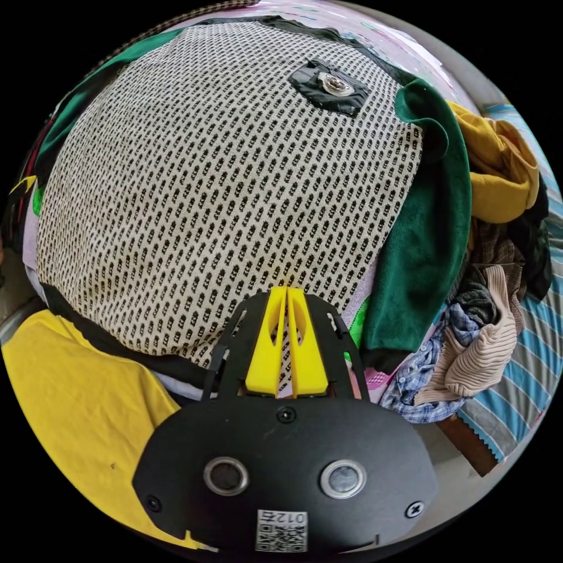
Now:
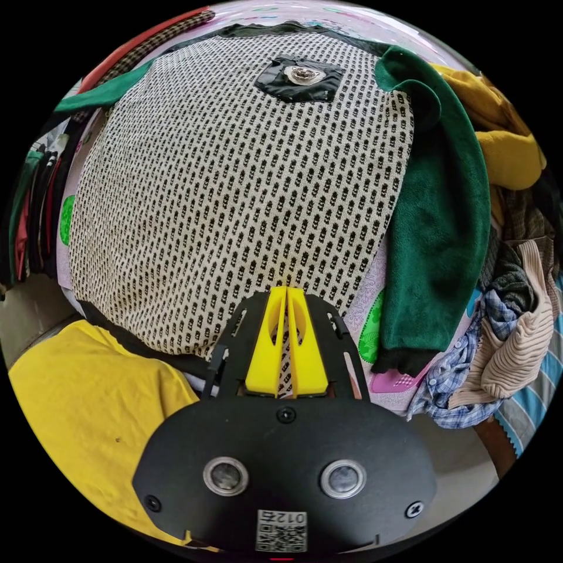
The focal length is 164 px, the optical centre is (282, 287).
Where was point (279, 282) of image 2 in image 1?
[281, 282]
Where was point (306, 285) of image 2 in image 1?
[307, 287]
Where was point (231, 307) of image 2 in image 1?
[232, 304]
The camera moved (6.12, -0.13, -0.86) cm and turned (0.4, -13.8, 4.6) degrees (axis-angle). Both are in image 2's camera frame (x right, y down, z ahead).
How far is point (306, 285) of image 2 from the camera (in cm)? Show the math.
Same point in image 1: (307, 287)
Lens distortion: small
With the camera's turn undone = (307, 287) rotated by (-0.4, 13.8, -4.6) degrees = (350, 284)
Disparity in x = 350 - 306 = 44 px
Pixels from centre = 350 - 282 = 68 px
Depth = (focal length * move right - pixels from centre * move ahead) / disparity = (164 * 6.12 - 68 * (-0.86)) / 44 = (1003.68 - (-58.48)) / 44 = 1062.16 / 44 = 24.1 cm
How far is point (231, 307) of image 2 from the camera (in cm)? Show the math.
Same point in image 1: (232, 304)
Lens distortion: small
With the camera's turn undone = (232, 304) rotated by (-0.4, 13.8, -4.6) degrees = (274, 307)
Disparity in x = 274 - 231 = 43 px
Pixels from centre = 274 - 282 = -8 px
Depth = (focal length * move right - pixels from centre * move ahead) / disparity = (164 * 6.12 - (-8) * (-0.86)) / 43 = (1003.68 - 6.88) / 43 = 996.8 / 43 = 23.2 cm
